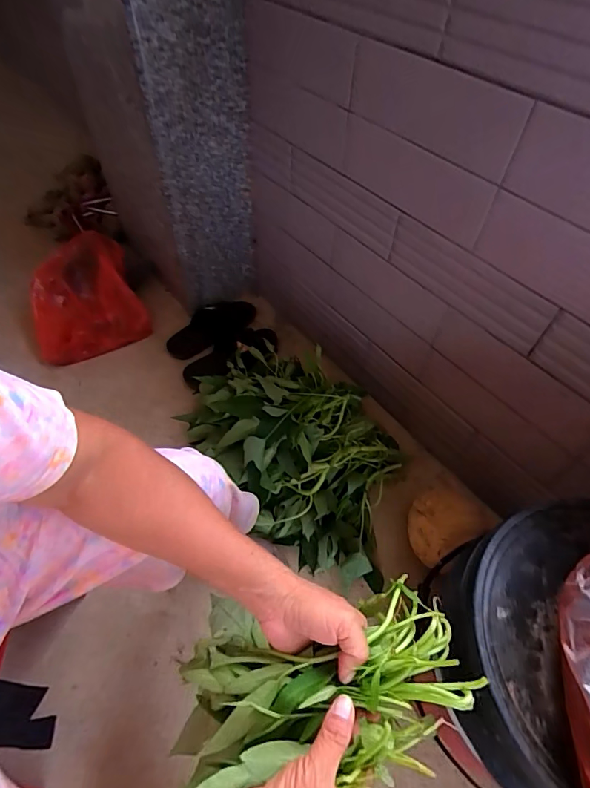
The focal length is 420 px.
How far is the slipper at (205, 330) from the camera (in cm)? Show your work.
Opposite edges: (166, 347), (255, 308)
True size across the view ≈ 26.8 cm
Size in the image = √((255 - 166)² + (347 - 308)²) = 97 px
Distance = focal length × true size / size in the image = 420 × 26.8 / 97 = 116.0 cm
